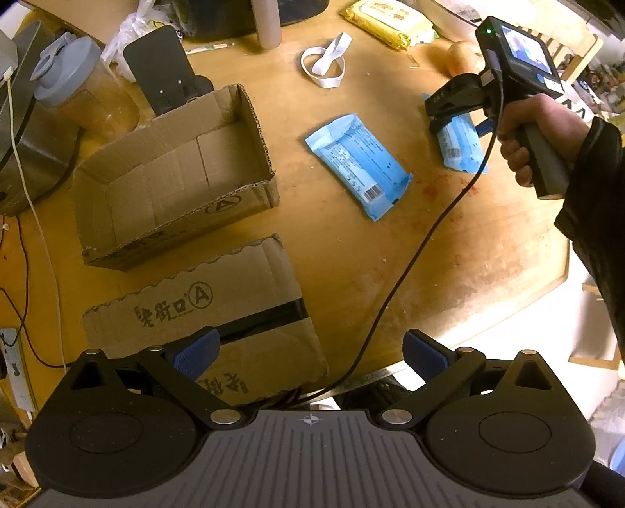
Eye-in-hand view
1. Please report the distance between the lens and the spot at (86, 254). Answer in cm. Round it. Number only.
25
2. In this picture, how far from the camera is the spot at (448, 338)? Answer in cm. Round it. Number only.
32
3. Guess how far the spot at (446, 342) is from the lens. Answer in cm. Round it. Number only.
32
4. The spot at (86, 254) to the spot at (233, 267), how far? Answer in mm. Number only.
181
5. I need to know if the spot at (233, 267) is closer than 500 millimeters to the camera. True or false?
True
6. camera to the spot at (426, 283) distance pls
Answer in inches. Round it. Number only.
13
